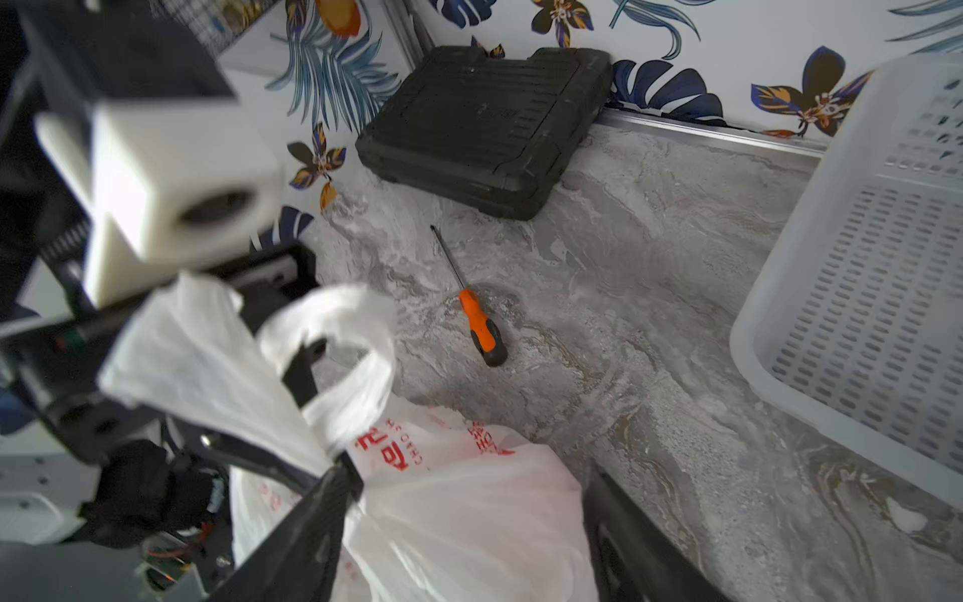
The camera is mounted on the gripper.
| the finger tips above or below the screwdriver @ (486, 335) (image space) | below |
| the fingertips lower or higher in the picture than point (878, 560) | higher |
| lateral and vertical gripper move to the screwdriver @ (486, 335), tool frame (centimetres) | right by 2, down by 13 |
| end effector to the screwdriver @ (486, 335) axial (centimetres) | 27 |
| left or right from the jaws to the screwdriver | right |
